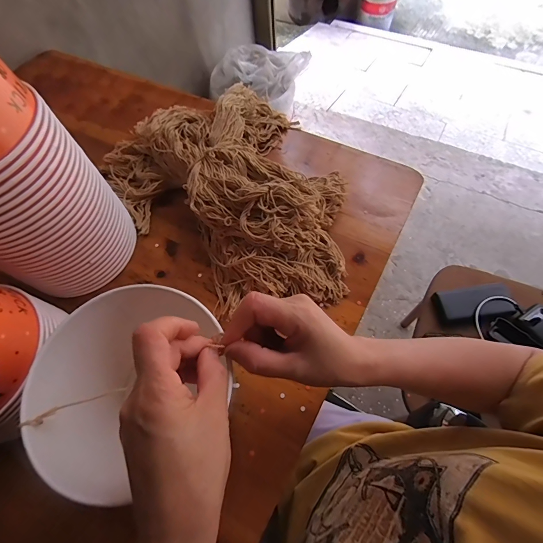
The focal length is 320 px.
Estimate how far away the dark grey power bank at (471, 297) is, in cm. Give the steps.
Edges: (434, 306), (510, 293)
True span ≈ 16.6 cm
Span in pixels = sqrt((510 - 434)^2 + (306 - 293)^2) = 77 px
Depth = focal length * true span / span in pixels = 320 * 16.6 / 77 = 69.0 cm
